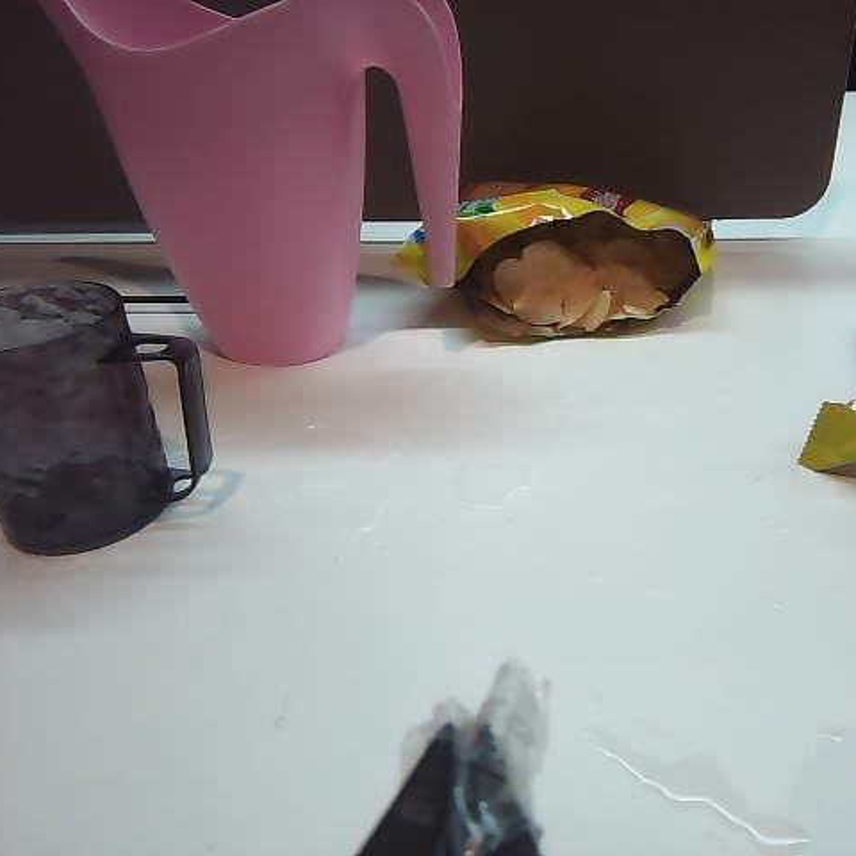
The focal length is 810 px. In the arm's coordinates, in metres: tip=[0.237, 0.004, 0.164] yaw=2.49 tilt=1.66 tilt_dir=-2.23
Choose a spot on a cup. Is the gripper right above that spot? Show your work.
Cup: pixel (61, 444)
Where the gripper would land: below the image
Error right in the image ≈ -0.191 m
Error up in the image ≈ 0.219 m
Image right, in the arm's axes = (cos(yaw), sin(yaw)) = (cos(2.49), sin(2.49)) = (-0.795, 0.606)
Image up, in the arm's axes = (-sin(yaw), cos(yaw)) = (-0.606, -0.795)
Move = error right · image right + error up · image up = -0.191 · (-0.795, 0.606) + 0.219 · (-0.606, -0.795) = (0.019, -0.290) m
New position = tip + move = (0.237, 0.004) + (0.019, -0.290) = (0.256, -0.286) m
Length of the move = √(0.019² + (-0.290)²) = 0.291 m
Lined up (within 0.02 m)? 0.291 ≥ 0.02, so no
